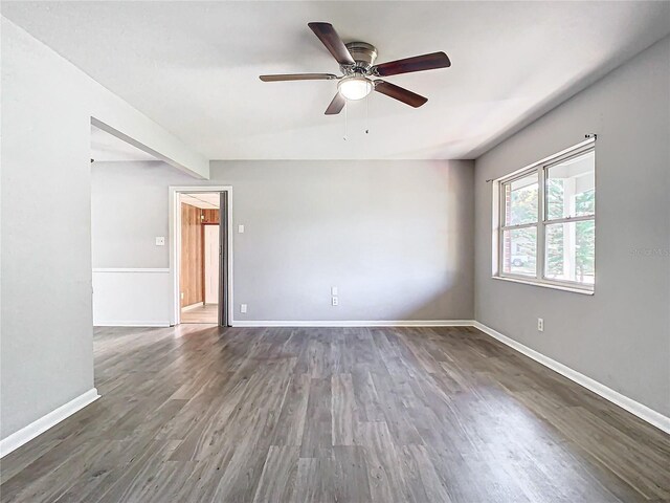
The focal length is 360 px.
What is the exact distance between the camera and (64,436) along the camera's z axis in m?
2.12

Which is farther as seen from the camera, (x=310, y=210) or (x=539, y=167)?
(x=310, y=210)

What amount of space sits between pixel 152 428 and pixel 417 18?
9.59 ft

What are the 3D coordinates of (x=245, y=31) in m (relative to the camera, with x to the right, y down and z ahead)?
(-0.54, -1.32, 2.14)

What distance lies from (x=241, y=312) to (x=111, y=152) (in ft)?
9.15

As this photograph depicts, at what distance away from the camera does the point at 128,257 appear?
5242 mm

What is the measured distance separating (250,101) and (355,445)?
9.14ft

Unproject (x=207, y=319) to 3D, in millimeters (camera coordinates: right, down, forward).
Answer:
(-2083, 1106, 5828)

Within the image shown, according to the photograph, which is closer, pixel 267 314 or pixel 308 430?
pixel 308 430

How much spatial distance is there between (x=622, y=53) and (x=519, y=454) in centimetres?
262

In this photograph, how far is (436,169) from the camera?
522 cm

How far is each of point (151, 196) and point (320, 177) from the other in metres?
2.51

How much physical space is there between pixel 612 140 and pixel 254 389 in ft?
10.9

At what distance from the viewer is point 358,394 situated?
109 inches

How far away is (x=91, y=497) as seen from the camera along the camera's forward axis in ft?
5.25

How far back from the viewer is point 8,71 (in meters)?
2.02

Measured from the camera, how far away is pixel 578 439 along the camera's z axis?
207cm

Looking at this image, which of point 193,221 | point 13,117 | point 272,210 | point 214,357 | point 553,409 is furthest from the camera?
point 193,221

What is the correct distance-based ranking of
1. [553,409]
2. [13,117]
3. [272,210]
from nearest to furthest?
[13,117] < [553,409] < [272,210]

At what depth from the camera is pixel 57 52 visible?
91.7 inches

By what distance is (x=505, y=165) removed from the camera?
431 cm

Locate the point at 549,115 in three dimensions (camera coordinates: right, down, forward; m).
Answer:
(2.04, -1.29, 3.39)
